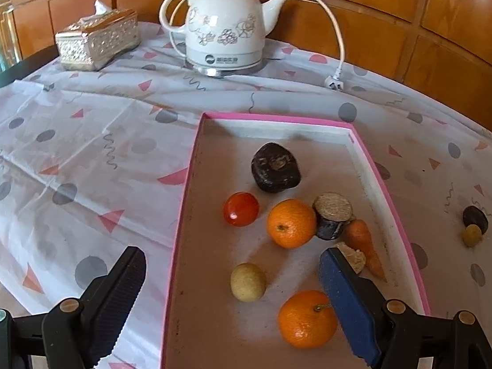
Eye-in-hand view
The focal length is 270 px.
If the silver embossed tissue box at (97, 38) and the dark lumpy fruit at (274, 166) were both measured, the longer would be the silver embossed tissue box.
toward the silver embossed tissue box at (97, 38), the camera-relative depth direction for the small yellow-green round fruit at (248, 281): farther
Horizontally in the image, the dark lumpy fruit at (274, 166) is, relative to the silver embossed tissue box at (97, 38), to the right.
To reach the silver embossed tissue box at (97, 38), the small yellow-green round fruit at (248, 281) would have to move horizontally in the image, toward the left.
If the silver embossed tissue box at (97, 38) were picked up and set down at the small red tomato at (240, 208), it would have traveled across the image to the right.
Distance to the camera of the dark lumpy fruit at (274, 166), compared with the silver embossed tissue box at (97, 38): closer.
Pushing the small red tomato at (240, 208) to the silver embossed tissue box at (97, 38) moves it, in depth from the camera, farther
